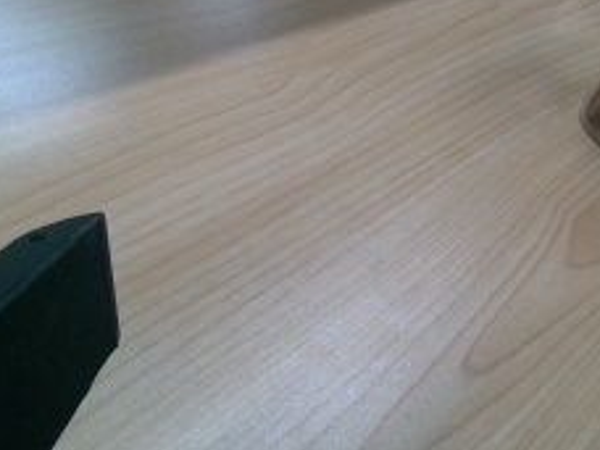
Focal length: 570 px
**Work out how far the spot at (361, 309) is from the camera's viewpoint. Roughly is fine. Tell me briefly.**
Close to 20 cm.

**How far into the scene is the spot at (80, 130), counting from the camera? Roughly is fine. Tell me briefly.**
It's roughly 25 cm from the lens.

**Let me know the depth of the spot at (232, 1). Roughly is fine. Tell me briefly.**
I'd estimate 34 cm.

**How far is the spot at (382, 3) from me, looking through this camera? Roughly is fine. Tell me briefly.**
36 cm or so.

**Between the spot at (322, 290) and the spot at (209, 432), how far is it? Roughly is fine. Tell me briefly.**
approx 6 cm

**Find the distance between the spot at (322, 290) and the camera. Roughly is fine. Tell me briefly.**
Looks like 20 cm.

